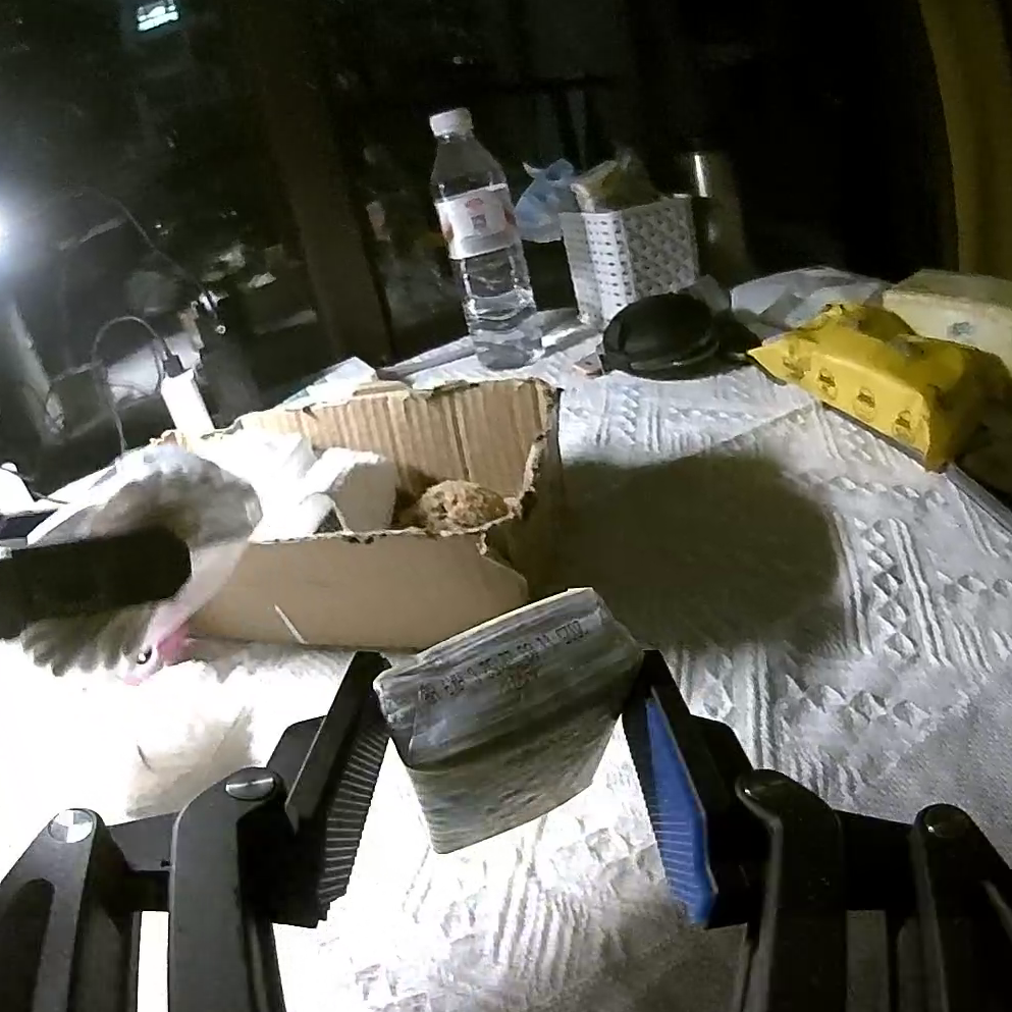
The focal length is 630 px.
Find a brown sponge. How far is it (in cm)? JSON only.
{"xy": [449, 502], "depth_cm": 28.7}
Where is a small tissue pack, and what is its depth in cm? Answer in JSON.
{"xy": [516, 711], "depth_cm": 10.2}
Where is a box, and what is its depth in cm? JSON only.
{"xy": [393, 589], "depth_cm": 23.7}
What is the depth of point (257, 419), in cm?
35.9
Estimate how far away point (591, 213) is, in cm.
49.4
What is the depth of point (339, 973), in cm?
14.5
